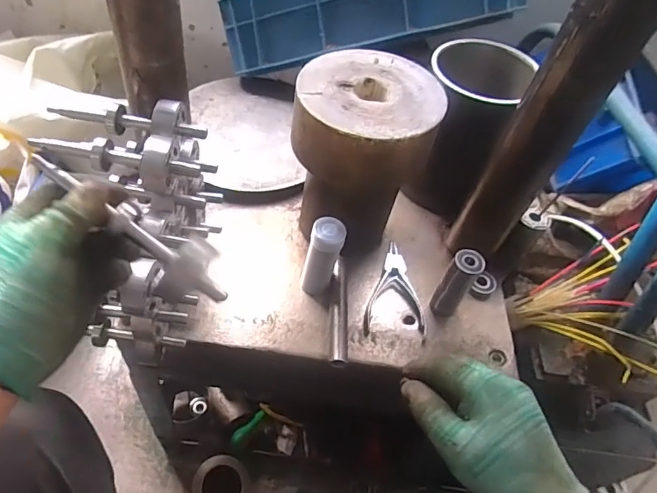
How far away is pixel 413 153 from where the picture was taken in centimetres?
47.7

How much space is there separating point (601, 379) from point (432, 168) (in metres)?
0.358

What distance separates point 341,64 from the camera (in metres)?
0.512

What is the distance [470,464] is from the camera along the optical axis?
36.2 centimetres

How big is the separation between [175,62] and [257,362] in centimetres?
61.2

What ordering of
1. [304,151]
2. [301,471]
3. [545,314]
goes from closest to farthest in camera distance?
[304,151]
[545,314]
[301,471]

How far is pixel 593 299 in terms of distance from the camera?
0.696 meters

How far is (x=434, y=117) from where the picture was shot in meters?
0.471

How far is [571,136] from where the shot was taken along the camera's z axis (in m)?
0.506

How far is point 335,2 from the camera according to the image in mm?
707

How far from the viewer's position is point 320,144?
1.524ft

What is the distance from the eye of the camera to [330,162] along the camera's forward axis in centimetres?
48.0

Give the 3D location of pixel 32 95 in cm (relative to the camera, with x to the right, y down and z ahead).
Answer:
(-54.0, -27.6, 81.3)

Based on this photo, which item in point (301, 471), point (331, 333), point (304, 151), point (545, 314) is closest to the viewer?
point (304, 151)

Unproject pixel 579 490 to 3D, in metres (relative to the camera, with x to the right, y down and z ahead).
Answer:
(0.172, 0.170, 0.362)

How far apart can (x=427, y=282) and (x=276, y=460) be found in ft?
1.595

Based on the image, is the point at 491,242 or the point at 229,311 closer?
the point at 229,311

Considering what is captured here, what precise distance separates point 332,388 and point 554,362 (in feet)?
1.298

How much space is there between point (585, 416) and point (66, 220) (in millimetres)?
676

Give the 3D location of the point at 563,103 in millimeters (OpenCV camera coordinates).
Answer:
(212, -131, 471)

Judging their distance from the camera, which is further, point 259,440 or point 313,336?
point 259,440

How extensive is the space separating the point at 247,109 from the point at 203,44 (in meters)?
0.424

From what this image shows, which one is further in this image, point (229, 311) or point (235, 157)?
point (235, 157)
